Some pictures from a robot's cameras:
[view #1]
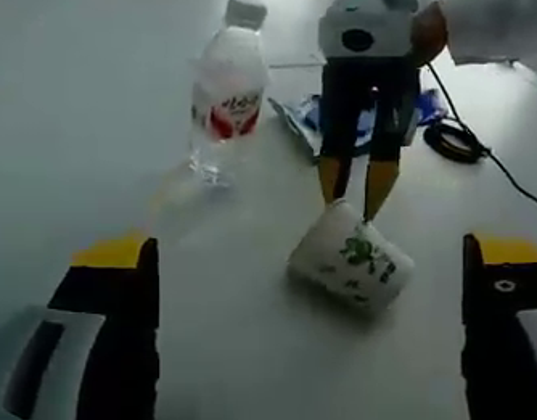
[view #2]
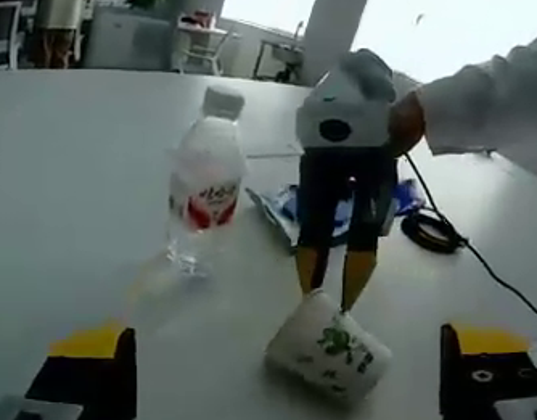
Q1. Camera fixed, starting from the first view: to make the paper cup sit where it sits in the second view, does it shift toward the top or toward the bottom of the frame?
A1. toward the bottom

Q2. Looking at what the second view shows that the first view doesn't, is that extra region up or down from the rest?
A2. up

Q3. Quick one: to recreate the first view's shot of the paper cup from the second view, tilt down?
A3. yes

